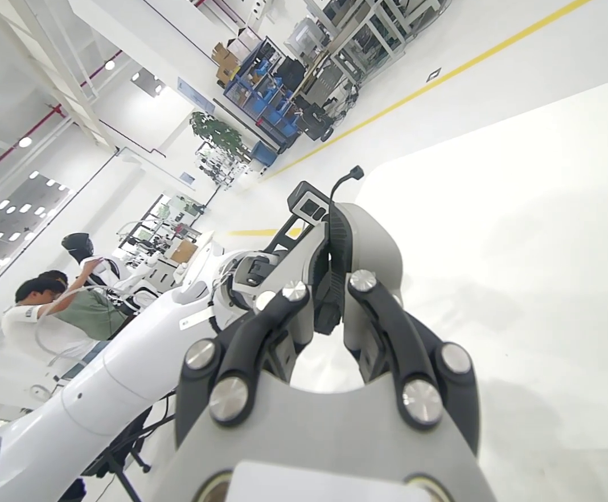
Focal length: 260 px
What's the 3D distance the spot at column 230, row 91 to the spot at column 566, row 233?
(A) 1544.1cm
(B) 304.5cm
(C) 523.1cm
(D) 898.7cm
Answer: C
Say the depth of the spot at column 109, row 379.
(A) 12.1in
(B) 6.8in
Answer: A
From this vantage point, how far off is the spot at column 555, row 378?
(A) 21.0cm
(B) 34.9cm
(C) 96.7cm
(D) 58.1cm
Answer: A
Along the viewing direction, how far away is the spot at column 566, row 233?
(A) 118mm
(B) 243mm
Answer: B
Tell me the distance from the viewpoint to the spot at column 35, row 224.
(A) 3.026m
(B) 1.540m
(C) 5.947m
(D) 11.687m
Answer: C
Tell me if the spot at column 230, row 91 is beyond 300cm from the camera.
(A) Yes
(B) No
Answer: A
